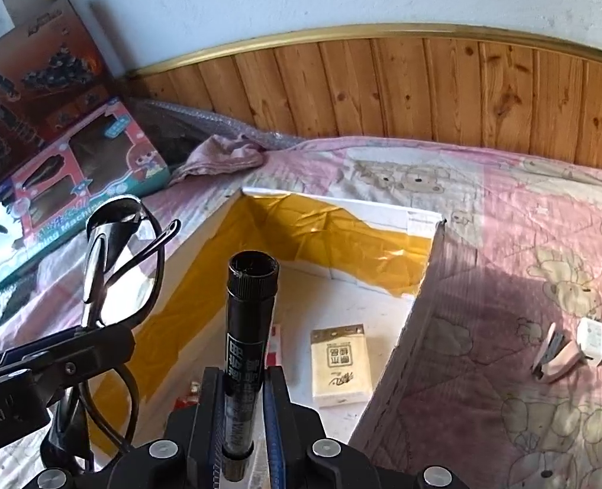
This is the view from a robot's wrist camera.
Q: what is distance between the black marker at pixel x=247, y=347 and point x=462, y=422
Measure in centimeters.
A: 27.0
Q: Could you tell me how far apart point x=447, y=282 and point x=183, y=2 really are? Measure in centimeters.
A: 69.8
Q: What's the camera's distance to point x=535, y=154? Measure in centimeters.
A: 54.3
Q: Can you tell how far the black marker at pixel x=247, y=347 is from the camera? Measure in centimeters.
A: 10.3
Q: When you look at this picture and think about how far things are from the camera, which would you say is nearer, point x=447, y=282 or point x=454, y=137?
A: point x=447, y=282
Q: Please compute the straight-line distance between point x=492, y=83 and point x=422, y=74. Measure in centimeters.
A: 12.3
